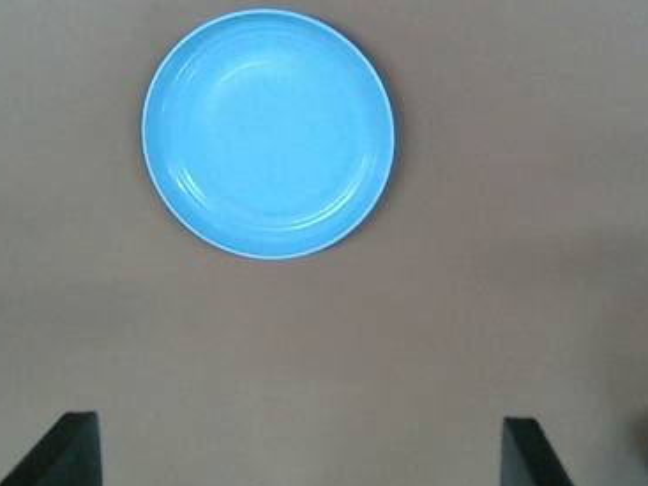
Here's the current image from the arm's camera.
From fingertips to the blue plate at pixel column 269, row 133, what's the distance?
[a] 41.0 cm
[b] 11.7 cm
[c] 21.9 cm
Answer: [a]
